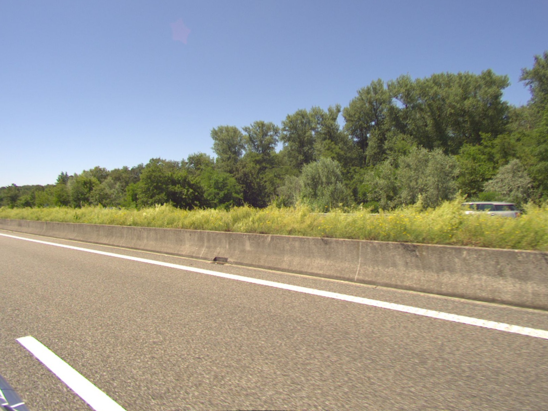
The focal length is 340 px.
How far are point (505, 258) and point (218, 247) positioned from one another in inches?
262

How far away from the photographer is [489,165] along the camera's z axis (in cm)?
6623

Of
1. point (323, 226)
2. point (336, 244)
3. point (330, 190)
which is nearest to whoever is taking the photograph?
point (336, 244)

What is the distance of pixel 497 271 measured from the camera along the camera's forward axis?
5.52 meters

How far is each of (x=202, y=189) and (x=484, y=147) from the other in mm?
55750

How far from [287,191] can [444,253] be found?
69.1 m

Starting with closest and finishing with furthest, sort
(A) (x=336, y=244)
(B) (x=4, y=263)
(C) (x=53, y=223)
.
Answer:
(A) (x=336, y=244), (B) (x=4, y=263), (C) (x=53, y=223)

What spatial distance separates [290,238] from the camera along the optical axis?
8.19 metres

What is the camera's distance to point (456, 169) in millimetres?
39106

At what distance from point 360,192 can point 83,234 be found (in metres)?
35.4

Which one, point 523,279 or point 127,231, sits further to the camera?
point 127,231

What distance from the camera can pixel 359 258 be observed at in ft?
22.9

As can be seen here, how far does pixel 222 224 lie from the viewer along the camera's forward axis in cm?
1015

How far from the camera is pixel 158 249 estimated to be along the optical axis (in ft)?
37.8

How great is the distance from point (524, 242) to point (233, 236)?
20.8 feet

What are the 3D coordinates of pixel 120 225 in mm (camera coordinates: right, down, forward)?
(-6293, 784, 13785)

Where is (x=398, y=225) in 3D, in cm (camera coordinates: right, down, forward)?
(248, 39, 693)

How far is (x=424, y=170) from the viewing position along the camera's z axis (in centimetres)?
4070

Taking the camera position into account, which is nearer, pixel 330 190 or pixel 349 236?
pixel 349 236

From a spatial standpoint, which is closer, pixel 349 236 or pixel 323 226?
pixel 349 236

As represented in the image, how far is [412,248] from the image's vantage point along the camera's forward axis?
21.1 ft

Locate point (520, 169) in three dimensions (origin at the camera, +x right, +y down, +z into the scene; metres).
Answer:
(32.78, -4.74, 46.89)

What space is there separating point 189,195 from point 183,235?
169 feet
